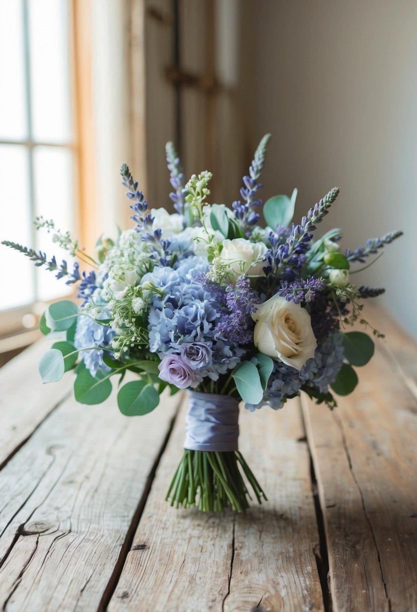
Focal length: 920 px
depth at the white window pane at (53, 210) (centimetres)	189.4
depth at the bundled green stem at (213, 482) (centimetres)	100.8
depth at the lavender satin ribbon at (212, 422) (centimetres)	98.1
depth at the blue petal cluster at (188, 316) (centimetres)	90.4
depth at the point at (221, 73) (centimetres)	240.9
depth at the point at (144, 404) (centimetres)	98.5
